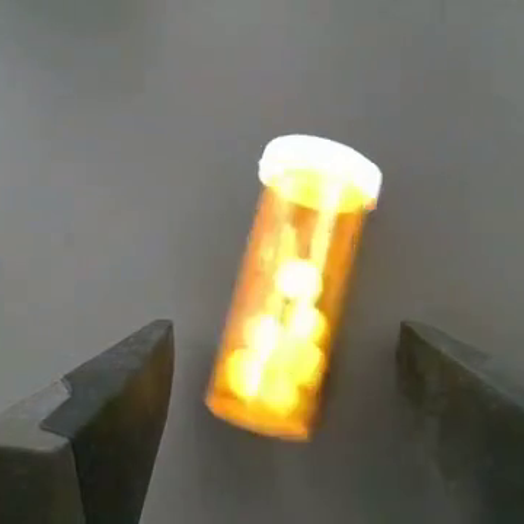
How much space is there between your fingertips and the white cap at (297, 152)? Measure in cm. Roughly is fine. The fingertips are 4 centimetres from the white cap at (297, 152).
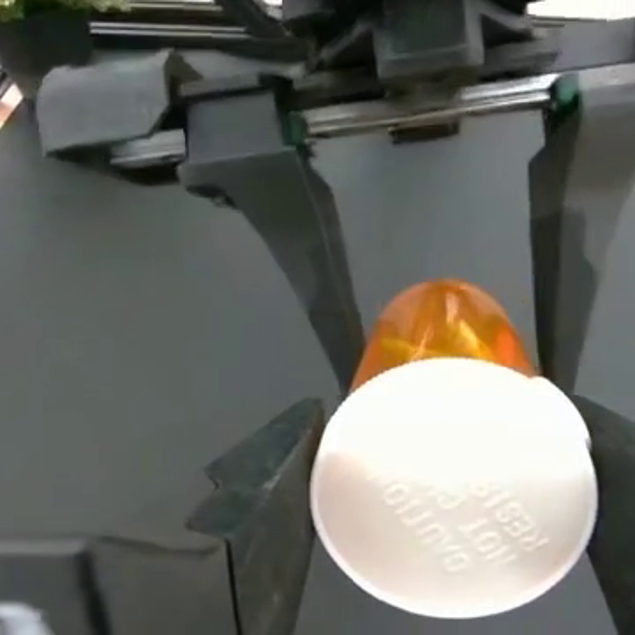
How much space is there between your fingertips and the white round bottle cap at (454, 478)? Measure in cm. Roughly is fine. The fingertips are 3 centimetres from the white round bottle cap at (454, 478).
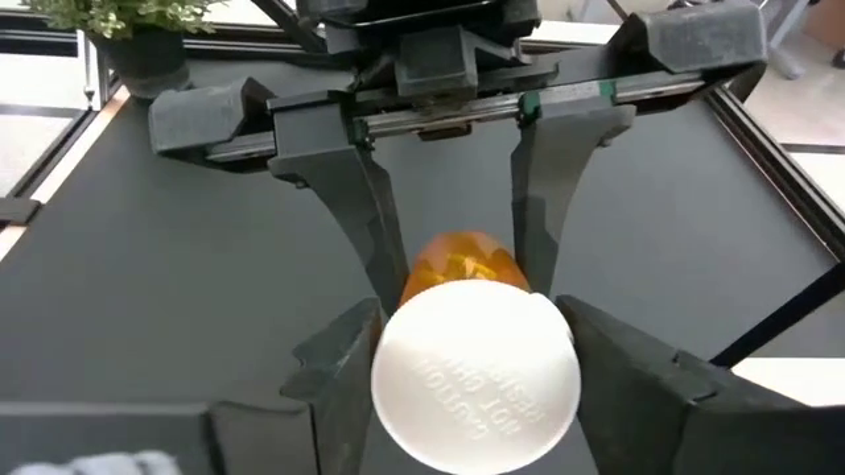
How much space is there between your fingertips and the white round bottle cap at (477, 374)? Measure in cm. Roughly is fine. The fingertips are 3 centimetres from the white round bottle cap at (477, 374).
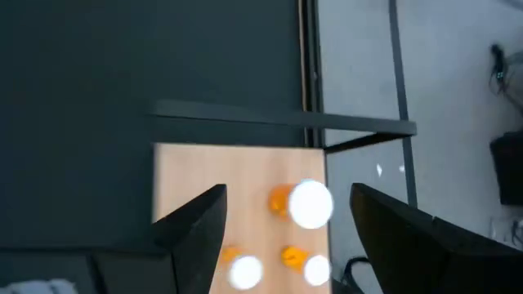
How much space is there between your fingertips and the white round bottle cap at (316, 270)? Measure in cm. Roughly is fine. The fingertips are 17 centimetres from the white round bottle cap at (316, 270).
